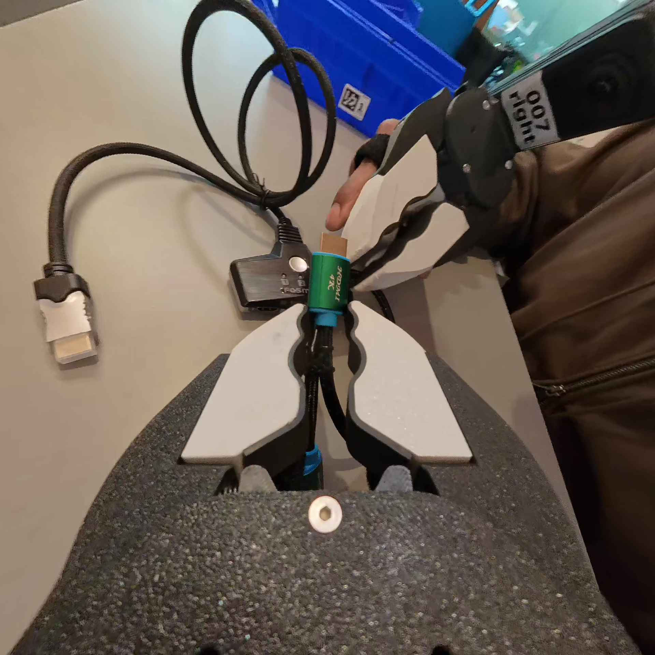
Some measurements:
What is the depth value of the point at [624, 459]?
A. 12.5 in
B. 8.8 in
B.
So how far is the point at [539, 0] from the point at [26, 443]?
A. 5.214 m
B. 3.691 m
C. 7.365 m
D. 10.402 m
A.
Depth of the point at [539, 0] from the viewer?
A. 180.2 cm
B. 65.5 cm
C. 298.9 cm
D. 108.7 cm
C.
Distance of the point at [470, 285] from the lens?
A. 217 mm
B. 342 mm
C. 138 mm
B.
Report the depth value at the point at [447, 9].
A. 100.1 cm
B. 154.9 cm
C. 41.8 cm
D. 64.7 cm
D.
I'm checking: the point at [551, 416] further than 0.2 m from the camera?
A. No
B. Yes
B.
